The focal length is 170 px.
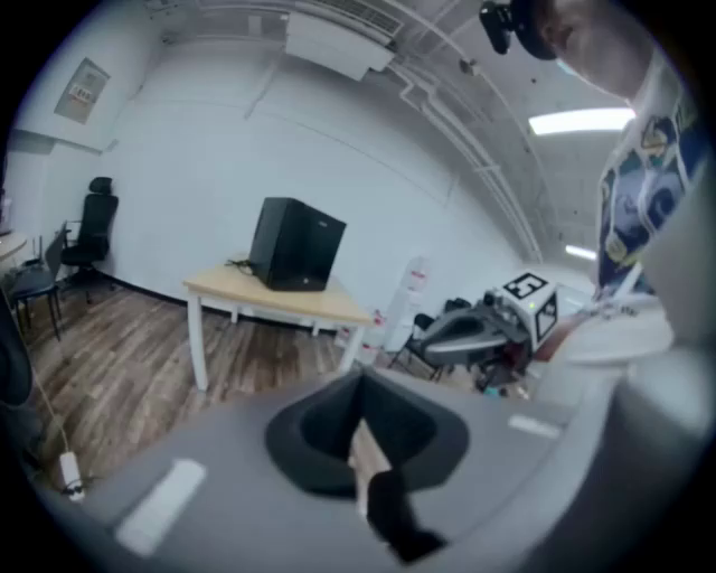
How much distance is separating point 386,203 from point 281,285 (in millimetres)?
1545

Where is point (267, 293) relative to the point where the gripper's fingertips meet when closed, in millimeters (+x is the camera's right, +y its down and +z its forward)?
(-468, -26, 665)

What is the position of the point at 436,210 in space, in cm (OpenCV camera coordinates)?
(105.8, -107.6, 210.8)

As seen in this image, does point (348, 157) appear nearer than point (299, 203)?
No

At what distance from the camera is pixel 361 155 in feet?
5.041

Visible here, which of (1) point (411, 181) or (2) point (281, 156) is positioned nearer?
(2) point (281, 156)

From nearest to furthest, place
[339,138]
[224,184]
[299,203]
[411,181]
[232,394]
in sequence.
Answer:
[299,203]
[232,394]
[224,184]
[339,138]
[411,181]

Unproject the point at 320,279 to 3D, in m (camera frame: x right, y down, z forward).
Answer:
(-0.256, -0.057, 1.058)

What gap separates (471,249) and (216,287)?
334.7 cm

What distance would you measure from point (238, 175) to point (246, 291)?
4.240ft

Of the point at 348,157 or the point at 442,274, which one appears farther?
the point at 442,274

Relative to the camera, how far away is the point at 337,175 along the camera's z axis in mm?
1521

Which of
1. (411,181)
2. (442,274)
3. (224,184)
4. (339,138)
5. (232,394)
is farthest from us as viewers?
(442,274)

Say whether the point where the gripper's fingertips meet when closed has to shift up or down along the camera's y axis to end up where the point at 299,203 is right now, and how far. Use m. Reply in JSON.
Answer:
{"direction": "up", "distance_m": 0.464}

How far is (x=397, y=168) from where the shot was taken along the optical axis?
5.657ft

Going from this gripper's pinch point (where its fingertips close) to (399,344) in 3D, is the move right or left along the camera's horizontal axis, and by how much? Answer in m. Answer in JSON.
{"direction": "right", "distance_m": 0.523}

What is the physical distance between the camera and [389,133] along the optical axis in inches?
60.93

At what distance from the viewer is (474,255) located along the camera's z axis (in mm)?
2714

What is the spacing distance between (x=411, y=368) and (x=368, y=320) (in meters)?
1.397

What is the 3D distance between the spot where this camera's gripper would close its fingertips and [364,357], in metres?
1.728

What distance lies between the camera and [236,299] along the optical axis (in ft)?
2.134

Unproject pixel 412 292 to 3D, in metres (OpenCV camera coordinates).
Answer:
(0.639, 0.055, 2.038)

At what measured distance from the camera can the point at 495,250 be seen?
9.727 feet

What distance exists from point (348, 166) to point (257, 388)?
2137 mm

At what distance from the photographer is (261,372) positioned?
1.118 meters

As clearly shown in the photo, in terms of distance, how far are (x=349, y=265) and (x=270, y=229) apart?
3.680ft

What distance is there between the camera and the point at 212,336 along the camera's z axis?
1173 millimetres
